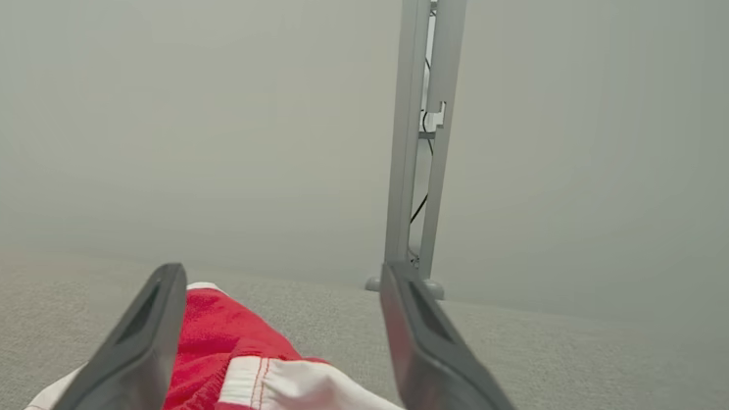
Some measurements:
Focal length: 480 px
in the picture how much farther away point <88, 249> is than point <460, 379>
Report lengths in millimeters.
=> It's 702 millimetres farther away.
Let me know the depth of point <164, 7>. Report lengths in millimeters.
=> Roughly 642 millimetres from the viewpoint.
Need depth of point <658, 370> from the camera. Report lengths in millimeters.
=> Around 368 millimetres.
what is distance of point <83, 164> to the camera
Report lengths in millimeters.
=> Approximately 728 millimetres.
Say the depth of point <96, 81>. Report lengths in millimeters.
=> It's roughly 683 millimetres from the lens.
how far away is point <148, 196> from the camera in this shot
Report lengths in millimeters.
=> 736 millimetres, roughly.
Say how far point <83, 164> is from point <148, 196>. Report lengths in millimeters.
=> Looks like 121 millimetres.
